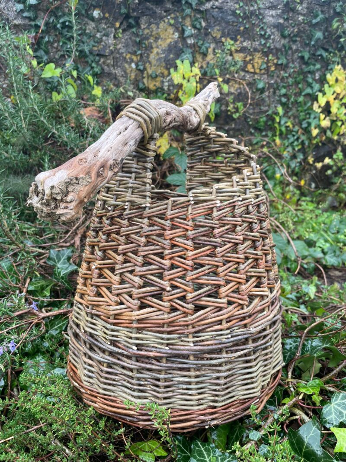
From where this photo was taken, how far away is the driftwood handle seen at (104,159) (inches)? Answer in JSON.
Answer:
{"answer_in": 24.5}
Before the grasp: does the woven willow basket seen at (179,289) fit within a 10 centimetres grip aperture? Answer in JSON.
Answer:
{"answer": false}
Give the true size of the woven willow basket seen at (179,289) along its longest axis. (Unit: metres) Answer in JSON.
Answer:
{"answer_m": 0.465}
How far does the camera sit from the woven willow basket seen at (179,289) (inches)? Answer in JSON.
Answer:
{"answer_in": 26.9}
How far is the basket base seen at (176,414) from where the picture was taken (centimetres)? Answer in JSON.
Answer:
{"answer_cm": 68.2}
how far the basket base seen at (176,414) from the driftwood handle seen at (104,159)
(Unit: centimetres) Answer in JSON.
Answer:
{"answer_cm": 36.0}
